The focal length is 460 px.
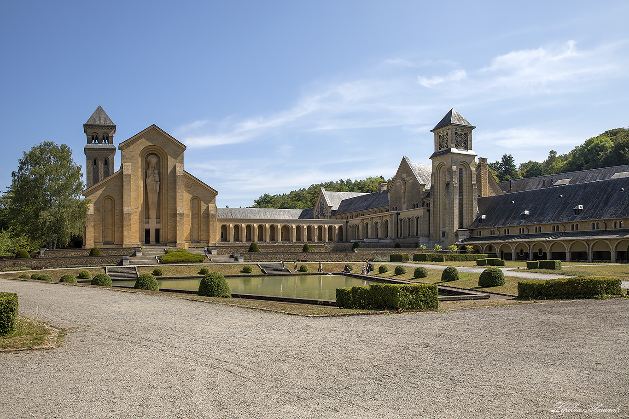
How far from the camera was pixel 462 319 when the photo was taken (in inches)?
475

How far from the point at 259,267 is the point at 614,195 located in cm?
3281

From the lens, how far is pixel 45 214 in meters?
42.6

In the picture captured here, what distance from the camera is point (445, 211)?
5484 cm

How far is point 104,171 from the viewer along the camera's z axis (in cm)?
6644

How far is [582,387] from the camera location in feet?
21.2

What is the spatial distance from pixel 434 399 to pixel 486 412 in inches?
26.4

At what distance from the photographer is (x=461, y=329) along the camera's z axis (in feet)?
34.9

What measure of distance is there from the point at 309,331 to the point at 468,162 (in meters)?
51.0

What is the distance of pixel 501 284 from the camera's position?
22156 millimetres

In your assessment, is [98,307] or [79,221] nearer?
[98,307]

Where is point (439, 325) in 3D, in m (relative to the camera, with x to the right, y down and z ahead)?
(3.07, 2.85, 11.25)

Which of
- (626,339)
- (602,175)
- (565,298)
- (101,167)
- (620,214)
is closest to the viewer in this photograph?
(626,339)

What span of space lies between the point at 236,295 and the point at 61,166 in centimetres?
3497

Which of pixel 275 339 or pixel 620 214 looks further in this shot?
pixel 620 214

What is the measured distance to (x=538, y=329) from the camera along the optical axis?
10570 mm

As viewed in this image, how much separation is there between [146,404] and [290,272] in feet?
104

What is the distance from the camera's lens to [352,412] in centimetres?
565

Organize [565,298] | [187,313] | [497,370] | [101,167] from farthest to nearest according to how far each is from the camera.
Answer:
[101,167] > [565,298] > [187,313] > [497,370]

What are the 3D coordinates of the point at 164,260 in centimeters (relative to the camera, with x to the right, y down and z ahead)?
(-1307, 440, 3988)

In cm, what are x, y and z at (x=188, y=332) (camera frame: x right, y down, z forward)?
(-279, 273, 1015)

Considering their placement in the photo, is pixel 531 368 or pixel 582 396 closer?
pixel 582 396

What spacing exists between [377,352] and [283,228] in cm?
6268
